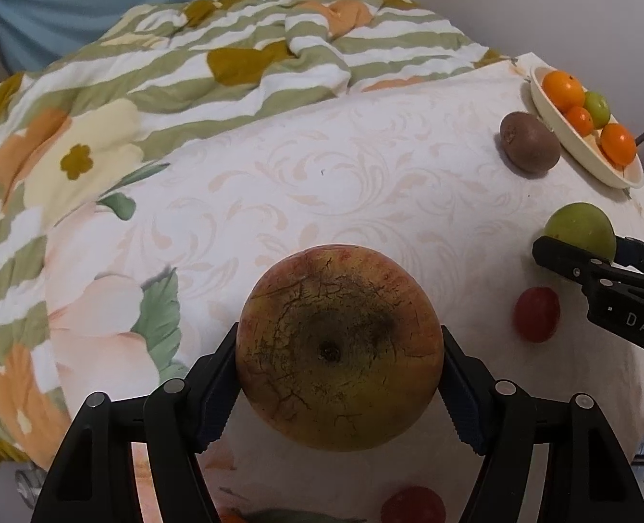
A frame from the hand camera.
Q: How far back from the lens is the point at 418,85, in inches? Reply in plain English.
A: From where the picture was taken, the point at 418,85 is about 9.3 in away.
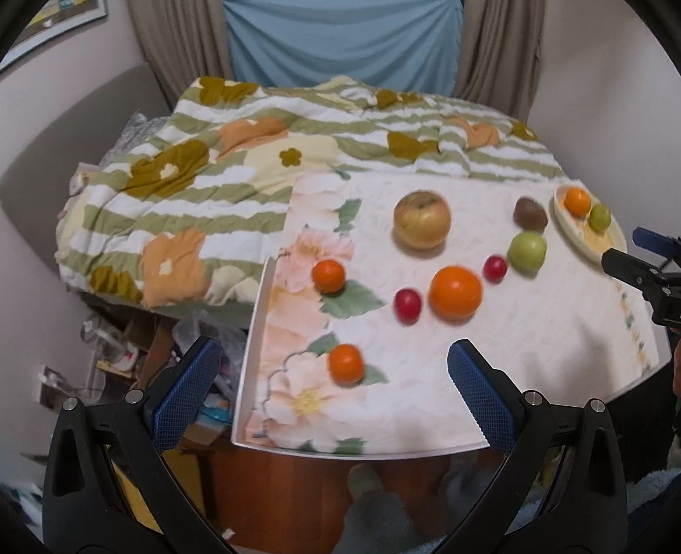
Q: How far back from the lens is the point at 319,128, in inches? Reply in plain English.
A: From where the picture was taken, the point at 319,128 is about 32.3 in away.
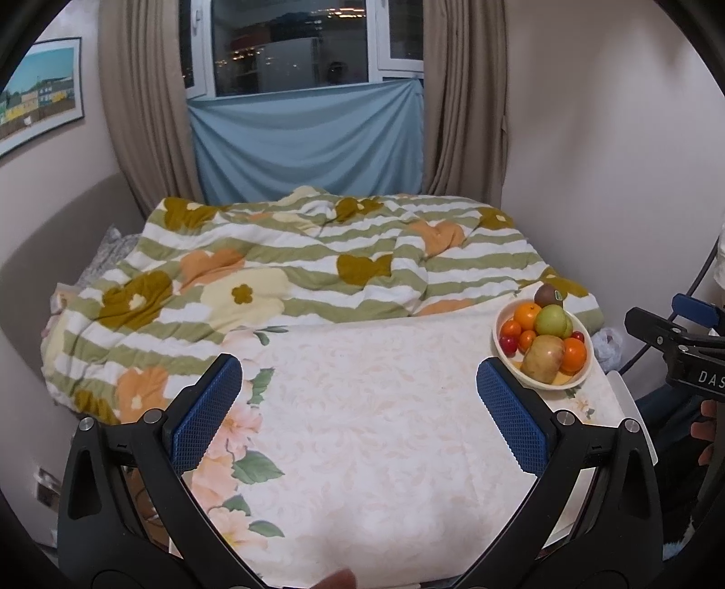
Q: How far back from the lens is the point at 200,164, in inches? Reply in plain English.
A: From where the picture was taken, the point at 200,164 is about 52.4 in away.
